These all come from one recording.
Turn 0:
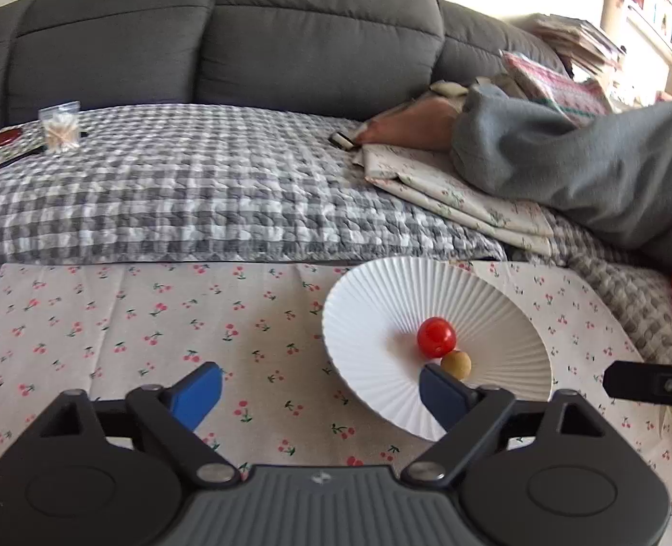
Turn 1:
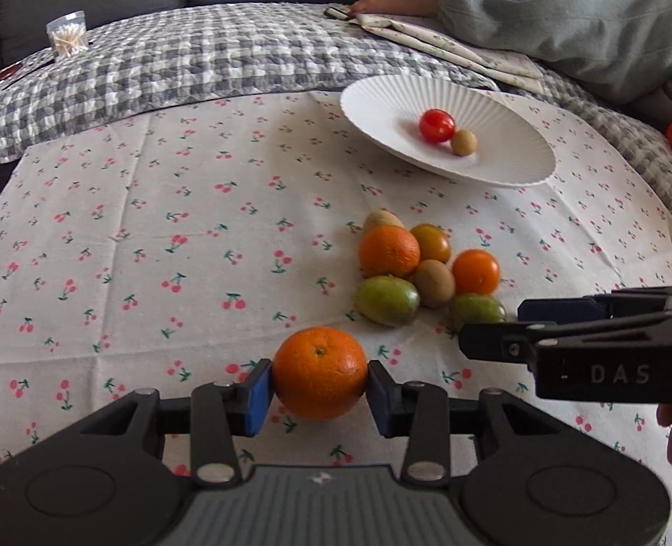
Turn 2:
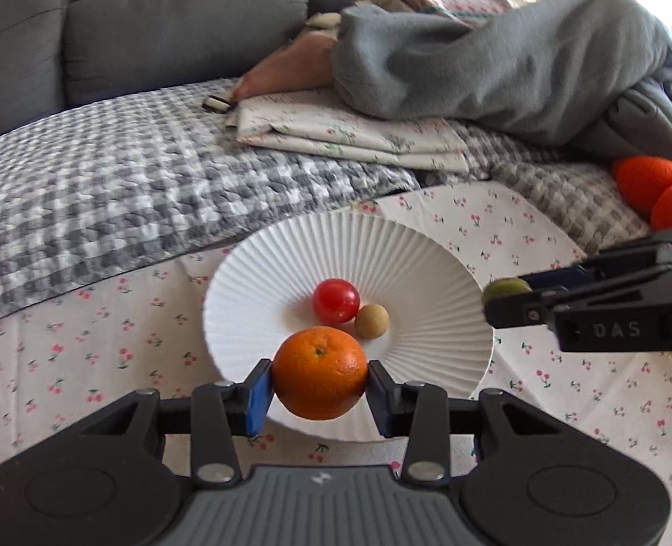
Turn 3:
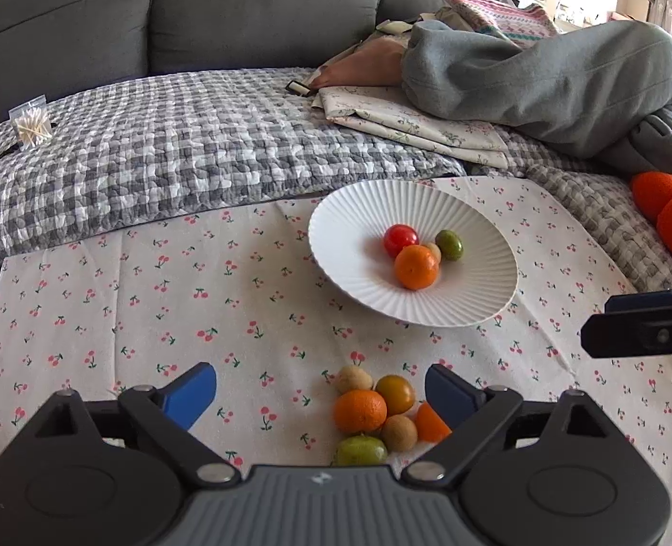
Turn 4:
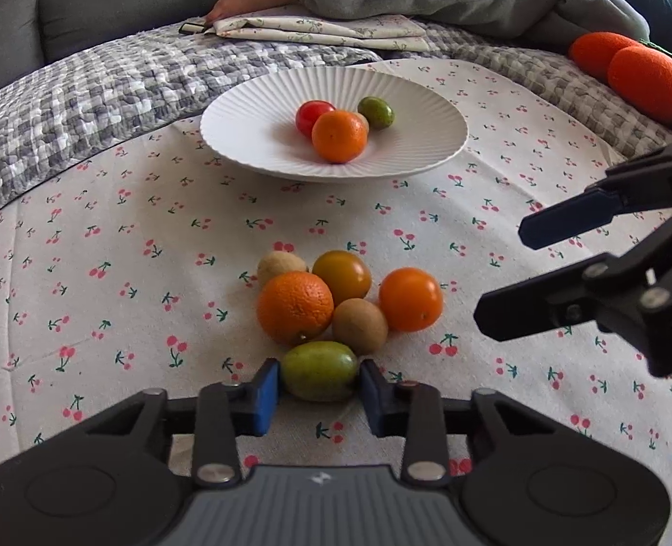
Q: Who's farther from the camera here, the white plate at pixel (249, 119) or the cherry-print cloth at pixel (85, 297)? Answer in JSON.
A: {"answer": "white plate"}
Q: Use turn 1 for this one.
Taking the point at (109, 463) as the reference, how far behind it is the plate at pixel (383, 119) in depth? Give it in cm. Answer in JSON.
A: {"answer_cm": 27.5}
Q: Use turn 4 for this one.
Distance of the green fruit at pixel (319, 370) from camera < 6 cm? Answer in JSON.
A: {"answer": false}
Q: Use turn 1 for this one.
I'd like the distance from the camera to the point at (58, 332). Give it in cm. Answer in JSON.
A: {"answer_cm": 17.9}
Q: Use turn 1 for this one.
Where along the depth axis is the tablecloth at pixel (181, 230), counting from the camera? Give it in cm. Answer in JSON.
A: {"answer_cm": 24.4}
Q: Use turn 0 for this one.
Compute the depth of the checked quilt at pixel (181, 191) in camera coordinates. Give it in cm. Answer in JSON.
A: {"answer_cm": 37.8}
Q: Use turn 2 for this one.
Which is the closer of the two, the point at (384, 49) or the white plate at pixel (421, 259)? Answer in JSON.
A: {"answer": "white plate at pixel (421, 259)"}
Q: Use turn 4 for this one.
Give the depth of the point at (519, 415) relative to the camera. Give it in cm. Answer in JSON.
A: {"answer_cm": 8.0}
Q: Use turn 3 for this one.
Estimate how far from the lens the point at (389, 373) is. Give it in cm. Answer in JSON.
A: {"answer_cm": 28.6}
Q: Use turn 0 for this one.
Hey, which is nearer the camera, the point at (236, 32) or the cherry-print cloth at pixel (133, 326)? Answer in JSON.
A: {"answer": "cherry-print cloth at pixel (133, 326)"}
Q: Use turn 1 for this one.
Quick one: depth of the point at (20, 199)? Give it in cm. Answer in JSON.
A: {"answer_cm": 25.9}
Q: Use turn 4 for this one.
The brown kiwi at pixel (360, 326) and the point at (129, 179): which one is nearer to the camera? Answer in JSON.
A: {"answer": "brown kiwi at pixel (360, 326)"}
